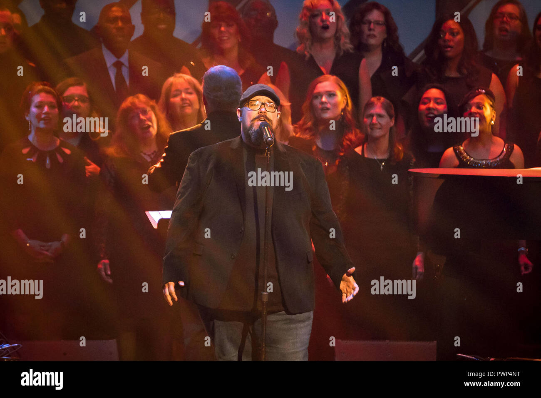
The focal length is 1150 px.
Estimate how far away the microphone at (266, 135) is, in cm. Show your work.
Edge pixels: (263, 121), (271, 146)
Real span across the view ~ 13.9 cm
Span in the image = sqrt((271 - 263)**2 + (146 - 121)**2) = 26 px
Depth = focal length * real span / span in the image = 1150 * 13.9 / 26 = 614.8 cm
